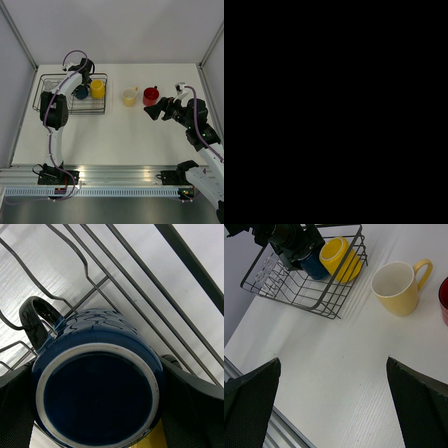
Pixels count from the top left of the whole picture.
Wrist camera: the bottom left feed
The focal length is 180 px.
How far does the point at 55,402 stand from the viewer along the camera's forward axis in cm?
9.6

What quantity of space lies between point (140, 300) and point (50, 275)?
0.097 metres

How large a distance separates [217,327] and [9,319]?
23.2 cm

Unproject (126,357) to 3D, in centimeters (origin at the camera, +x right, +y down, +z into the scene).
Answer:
(0.7, 1.1, 9.3)

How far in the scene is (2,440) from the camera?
82 mm

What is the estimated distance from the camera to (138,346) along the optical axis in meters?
0.095

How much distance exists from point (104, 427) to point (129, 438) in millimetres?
17

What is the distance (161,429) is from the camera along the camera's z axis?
0.129 metres

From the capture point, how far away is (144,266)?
192mm

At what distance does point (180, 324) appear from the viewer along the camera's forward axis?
20.9cm

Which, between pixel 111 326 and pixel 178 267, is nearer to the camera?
pixel 111 326

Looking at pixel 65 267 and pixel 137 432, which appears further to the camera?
pixel 65 267

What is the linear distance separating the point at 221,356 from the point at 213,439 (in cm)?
17.8

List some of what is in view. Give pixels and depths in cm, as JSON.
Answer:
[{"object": "dark blue mug", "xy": [97, 397], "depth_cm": 9.9}]

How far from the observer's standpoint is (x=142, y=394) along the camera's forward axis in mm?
100

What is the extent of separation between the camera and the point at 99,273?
0.189 m

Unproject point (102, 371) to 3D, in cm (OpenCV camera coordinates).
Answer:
(-0.5, 1.9, 9.5)
